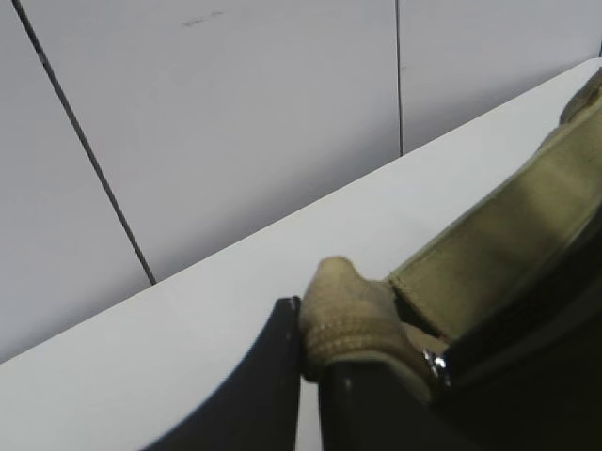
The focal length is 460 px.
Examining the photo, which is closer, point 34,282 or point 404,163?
point 34,282

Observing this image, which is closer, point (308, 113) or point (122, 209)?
point (122, 209)

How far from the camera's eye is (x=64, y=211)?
415mm

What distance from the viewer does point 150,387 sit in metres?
0.377

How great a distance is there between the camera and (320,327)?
3.81 inches

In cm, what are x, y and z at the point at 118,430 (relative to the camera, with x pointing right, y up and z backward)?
(-13.7, -16.6, -35.2)

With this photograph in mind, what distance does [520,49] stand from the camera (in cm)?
71.7

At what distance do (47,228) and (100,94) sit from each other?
0.420 feet

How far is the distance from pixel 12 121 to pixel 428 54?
0.483m

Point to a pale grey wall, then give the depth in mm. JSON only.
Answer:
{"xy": [234, 122], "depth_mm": 484}

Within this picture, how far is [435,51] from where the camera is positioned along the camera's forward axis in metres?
0.615

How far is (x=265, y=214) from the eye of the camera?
1.850 feet

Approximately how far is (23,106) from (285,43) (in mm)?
249

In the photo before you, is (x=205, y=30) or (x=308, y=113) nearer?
(x=205, y=30)

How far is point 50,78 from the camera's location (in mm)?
367

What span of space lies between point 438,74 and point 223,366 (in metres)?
0.480

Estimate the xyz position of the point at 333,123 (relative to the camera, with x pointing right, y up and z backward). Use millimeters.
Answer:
(40, 106, -568)

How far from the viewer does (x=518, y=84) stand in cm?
75.5
